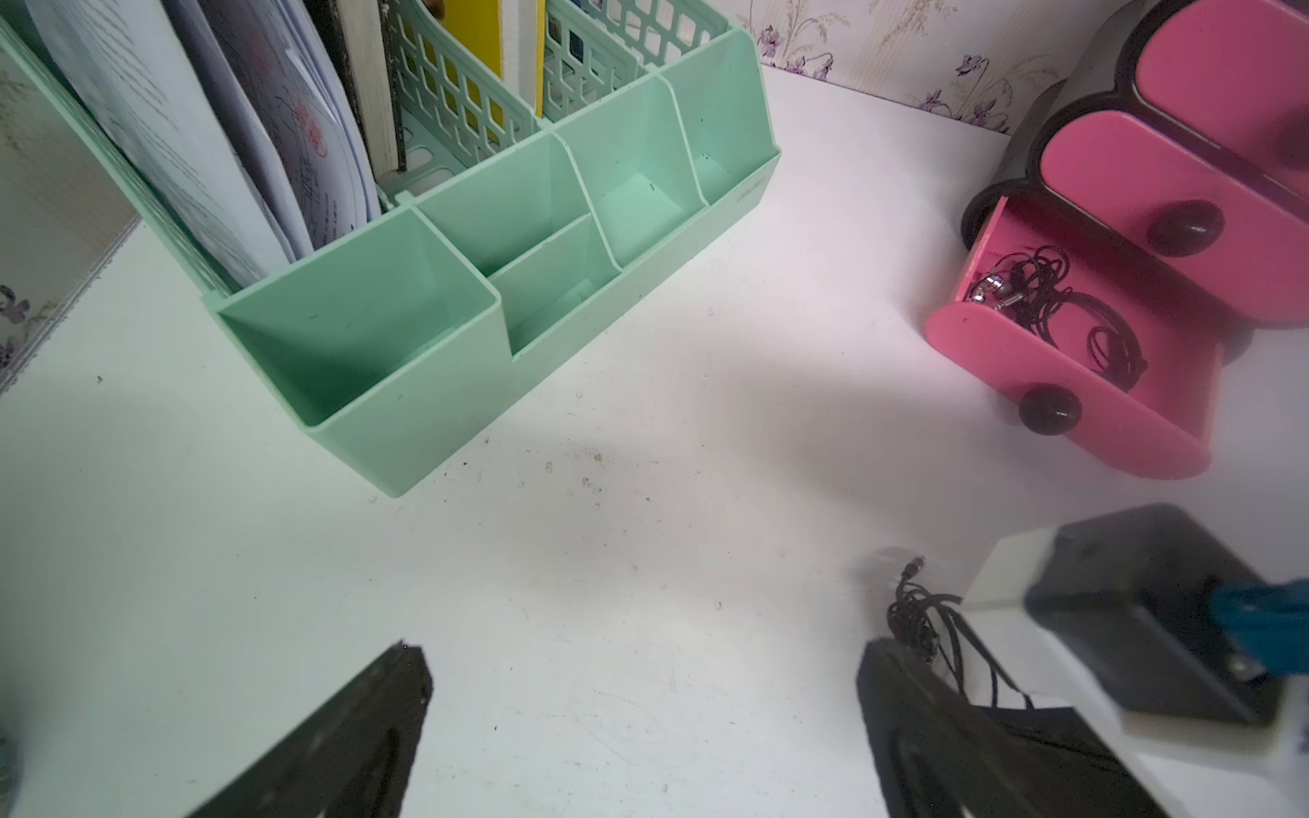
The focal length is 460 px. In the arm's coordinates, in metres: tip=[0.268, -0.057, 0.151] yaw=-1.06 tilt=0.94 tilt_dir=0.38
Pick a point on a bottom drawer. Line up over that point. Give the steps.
Bottom drawer: at (1142, 427)
Going straight down, the gripper lands at: (595, 652)
Error right in the picture: about 0.326 m
Error up in the picture: about 0.114 m
Picture right, in the arm's axes = (cos(yaw), sin(yaw)) = (cos(-1.06), sin(-1.06)) = (0.489, -0.872)
Picture up, in the arm's axes = (-sin(yaw), cos(yaw)) = (0.872, 0.489)
Move = error right * picture right + error up * picture up = 0.326 * (0.489, -0.872) + 0.114 * (0.872, 0.489) = (0.259, -0.229) m
Target = tip + move = (0.268, -0.057) + (0.259, -0.229) = (0.527, -0.286) m
Length of the move = sqrt(0.259^2 + (-0.229)^2) = 0.346 m
Lined up already (within 0.02 m)? 0.346 >= 0.02, so no
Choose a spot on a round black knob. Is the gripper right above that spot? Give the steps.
Round black knob: at (1047, 407)
Going straight down, the gripper lands at: (595, 652)
Error right in the picture: about 0.277 m
Error up in the picture: about 0.129 m
Picture right, in the arm's axes = (cos(yaw), sin(yaw)) = (cos(-1.06), sin(-1.06)) = (0.489, -0.872)
Picture up, in the arm's axes = (-sin(yaw), cos(yaw)) = (0.872, 0.489)
Move = error right * picture right + error up * picture up = 0.277 * (0.489, -0.872) + 0.129 * (0.872, 0.489) = (0.248, -0.178) m
Target = tip + move = (0.268, -0.057) + (0.248, -0.178) = (0.516, -0.235) m
Length of the move = sqrt(0.248^2 + (-0.178)^2) = 0.305 m
Lined up (within 0.02 m)? 0.305 >= 0.02, so no
